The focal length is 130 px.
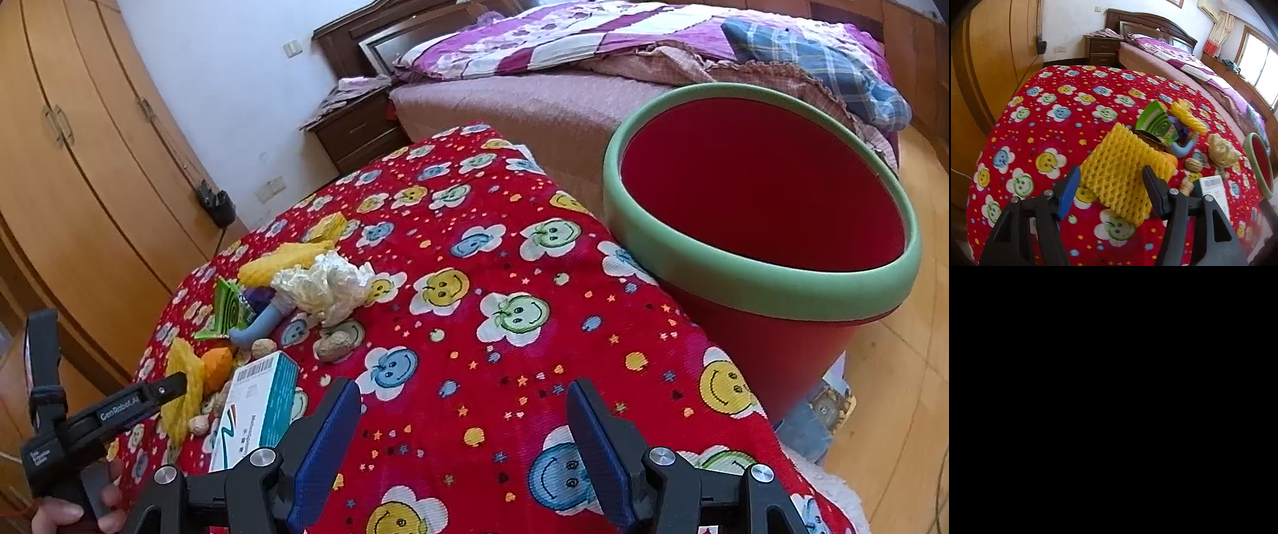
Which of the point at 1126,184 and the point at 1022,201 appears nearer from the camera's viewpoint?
the point at 1022,201

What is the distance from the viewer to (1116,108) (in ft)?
0.685

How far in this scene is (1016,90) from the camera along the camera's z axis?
564 millimetres

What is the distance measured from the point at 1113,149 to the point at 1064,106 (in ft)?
0.412

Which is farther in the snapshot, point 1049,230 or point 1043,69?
point 1043,69

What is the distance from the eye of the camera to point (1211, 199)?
0.184 feet

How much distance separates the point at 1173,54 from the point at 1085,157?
5.864 ft

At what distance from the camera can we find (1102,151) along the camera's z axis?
0.127 metres

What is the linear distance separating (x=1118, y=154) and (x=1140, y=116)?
0.234 feet

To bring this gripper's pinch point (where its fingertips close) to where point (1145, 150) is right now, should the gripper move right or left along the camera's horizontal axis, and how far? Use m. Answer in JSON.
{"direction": "right", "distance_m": 0.033}

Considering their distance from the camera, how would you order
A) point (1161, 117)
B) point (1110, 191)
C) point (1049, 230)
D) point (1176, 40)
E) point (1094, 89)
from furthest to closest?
point (1176, 40)
point (1094, 89)
point (1161, 117)
point (1110, 191)
point (1049, 230)

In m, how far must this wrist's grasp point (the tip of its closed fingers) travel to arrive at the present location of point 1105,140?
0.031

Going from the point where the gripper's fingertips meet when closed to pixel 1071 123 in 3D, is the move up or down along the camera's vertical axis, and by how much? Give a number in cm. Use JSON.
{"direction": "up", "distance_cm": 5.1}

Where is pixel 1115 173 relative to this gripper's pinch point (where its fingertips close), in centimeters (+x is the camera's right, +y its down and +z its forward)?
(0.3, 0.1, -1.2)

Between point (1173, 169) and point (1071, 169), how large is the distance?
0.099 m

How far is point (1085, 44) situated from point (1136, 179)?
1953mm

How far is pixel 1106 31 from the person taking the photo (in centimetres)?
126.7

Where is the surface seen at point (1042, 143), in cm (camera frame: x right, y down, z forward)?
(-9.2, 1.0, 14.6)

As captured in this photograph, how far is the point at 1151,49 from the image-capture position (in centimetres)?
114.9

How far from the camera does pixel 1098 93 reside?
234 mm

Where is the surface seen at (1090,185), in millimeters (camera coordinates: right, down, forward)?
(-22, 50, 117)

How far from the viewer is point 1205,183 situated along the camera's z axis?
11.7 centimetres

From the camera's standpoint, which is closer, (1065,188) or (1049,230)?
(1049,230)

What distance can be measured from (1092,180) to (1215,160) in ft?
0.635

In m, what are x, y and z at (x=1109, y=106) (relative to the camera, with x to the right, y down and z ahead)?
(-0.006, -0.050, 0.211)

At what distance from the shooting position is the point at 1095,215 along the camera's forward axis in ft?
0.339

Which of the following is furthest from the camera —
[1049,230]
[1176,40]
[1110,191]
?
[1176,40]
